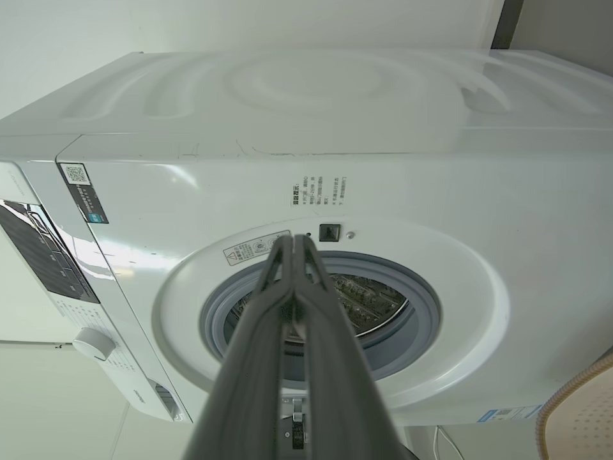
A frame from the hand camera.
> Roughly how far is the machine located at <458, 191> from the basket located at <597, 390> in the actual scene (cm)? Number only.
37.1
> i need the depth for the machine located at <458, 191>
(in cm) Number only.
28.9
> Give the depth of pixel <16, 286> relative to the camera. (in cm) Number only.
112.7
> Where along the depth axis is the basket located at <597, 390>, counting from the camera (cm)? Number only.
41.5
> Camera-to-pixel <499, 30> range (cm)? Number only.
72.8
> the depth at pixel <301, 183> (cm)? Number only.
27.7
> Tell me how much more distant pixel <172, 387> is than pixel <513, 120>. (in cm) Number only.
19.7
